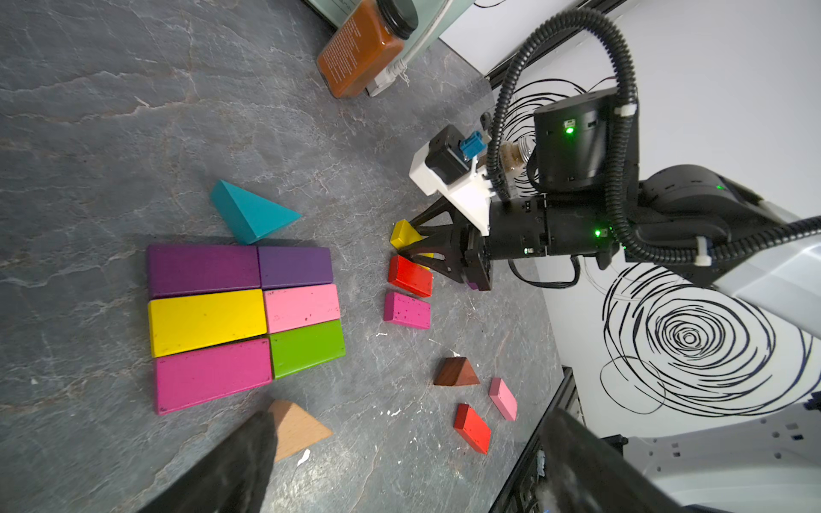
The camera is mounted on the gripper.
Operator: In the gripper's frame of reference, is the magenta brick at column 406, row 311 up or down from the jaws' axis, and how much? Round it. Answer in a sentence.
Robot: It's 10 centimetres down in the gripper's frame.
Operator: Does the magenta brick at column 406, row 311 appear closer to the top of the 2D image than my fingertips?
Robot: Yes.
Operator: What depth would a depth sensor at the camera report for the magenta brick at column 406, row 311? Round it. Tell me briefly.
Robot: Maybe 31 centimetres.
